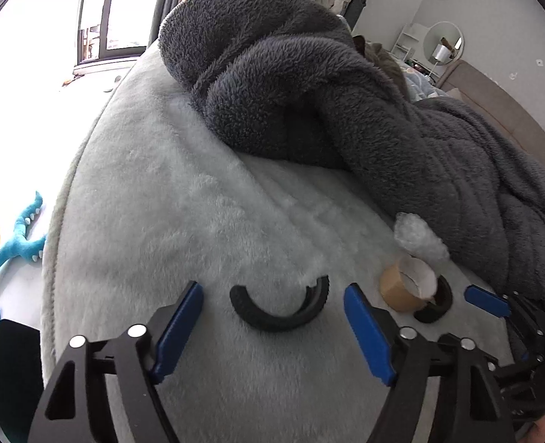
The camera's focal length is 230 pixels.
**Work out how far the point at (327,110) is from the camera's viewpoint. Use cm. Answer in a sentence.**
That's 16.3 cm.

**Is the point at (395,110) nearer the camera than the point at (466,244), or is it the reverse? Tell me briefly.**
The point at (395,110).

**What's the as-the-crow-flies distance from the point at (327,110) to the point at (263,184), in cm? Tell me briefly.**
Straight line: 7.9 cm.

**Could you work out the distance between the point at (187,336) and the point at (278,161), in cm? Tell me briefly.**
Close to 17.2 cm.

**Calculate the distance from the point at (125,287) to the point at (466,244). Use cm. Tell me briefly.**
Looks like 31.5 cm.

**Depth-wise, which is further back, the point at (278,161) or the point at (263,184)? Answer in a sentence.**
It's the point at (278,161).

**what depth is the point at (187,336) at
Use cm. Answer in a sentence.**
The depth is 8.6 cm.

